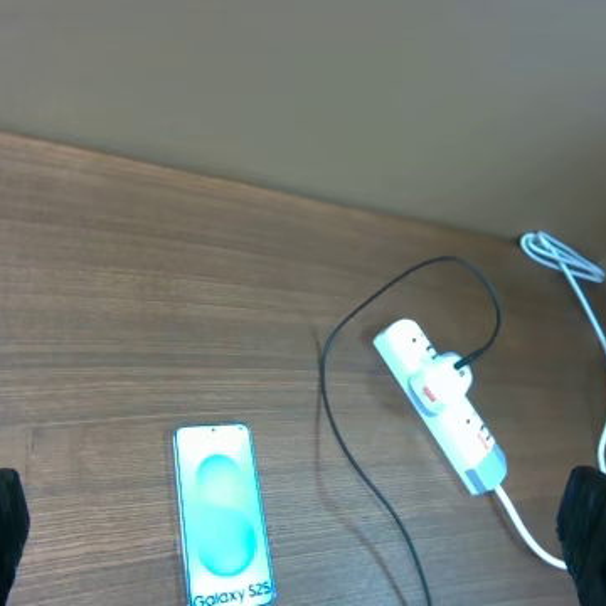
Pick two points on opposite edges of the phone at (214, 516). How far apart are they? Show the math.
True size ~ 6.9 cm
Edge pixels: (180, 520), (262, 511)
Size in the image = sqrt((262 - 180)**2 + (520 - 511)**2) = 82 px
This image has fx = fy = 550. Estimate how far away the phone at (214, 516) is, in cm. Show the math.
Depth = focal length * true size / size in the image = 550 * 6.9 / 82 = 46.3 cm
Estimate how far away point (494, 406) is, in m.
0.682
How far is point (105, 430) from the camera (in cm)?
43.4
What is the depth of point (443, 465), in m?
0.595
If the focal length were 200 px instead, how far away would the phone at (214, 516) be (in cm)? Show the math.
Depth = focal length * true size / size in the image = 200 * 6.9 / 82 = 16.8 cm
